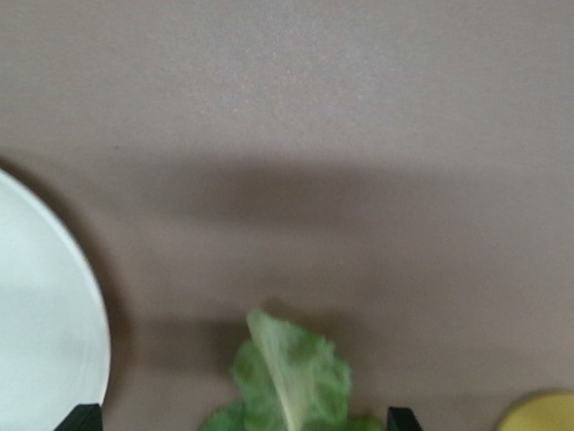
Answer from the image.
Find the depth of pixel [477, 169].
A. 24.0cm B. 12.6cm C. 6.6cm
A
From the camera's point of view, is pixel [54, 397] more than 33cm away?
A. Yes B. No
B
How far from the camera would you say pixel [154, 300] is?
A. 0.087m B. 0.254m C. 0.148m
B
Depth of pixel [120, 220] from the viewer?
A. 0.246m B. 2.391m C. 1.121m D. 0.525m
A
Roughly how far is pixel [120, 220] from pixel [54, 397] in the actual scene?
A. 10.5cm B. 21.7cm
A
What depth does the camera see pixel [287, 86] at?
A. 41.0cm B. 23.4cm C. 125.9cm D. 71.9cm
B
